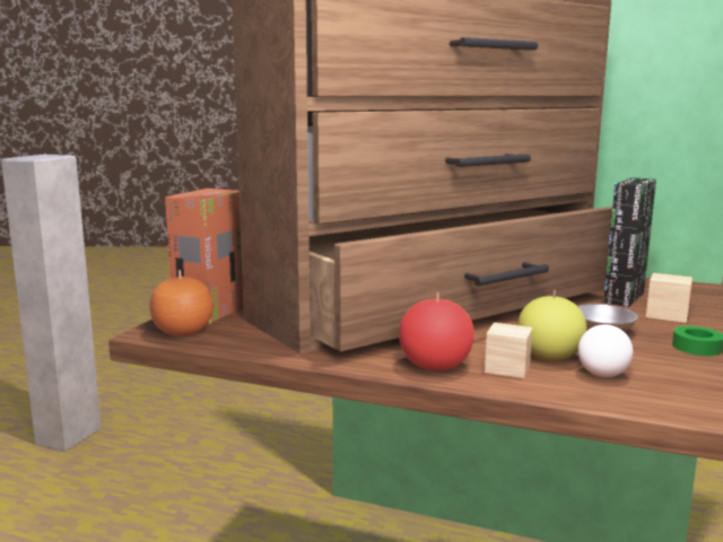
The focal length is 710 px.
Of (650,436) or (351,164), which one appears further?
(351,164)

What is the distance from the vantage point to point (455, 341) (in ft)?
2.484

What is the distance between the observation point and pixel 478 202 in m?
0.942

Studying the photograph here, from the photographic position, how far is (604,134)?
1328 millimetres

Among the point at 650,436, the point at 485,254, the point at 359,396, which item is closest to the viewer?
the point at 650,436

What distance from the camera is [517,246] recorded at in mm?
939

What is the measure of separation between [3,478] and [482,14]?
1.649m

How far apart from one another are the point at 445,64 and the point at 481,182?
0.538 feet

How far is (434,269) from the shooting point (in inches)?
33.94

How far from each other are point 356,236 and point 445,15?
31.0cm

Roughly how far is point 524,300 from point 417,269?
0.205 m

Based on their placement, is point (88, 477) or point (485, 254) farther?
point (88, 477)

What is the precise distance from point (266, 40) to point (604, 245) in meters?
0.575

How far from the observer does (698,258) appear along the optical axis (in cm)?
132.1

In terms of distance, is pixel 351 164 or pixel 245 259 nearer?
pixel 351 164

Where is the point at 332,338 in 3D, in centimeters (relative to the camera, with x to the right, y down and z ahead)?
(-3.3, 7.8, 82.0)

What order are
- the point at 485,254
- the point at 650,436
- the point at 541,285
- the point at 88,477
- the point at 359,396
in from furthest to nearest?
the point at 88,477
the point at 541,285
the point at 485,254
the point at 359,396
the point at 650,436

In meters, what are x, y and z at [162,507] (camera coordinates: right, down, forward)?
(-0.475, 0.564, 1.683)

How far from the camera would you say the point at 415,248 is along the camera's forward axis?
0.838 m

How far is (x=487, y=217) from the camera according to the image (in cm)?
111.6

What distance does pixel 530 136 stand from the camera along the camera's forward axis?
97.2 centimetres

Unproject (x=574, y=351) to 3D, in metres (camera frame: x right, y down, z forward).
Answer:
(0.243, 0.092, 0.804)

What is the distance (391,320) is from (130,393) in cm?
170.7
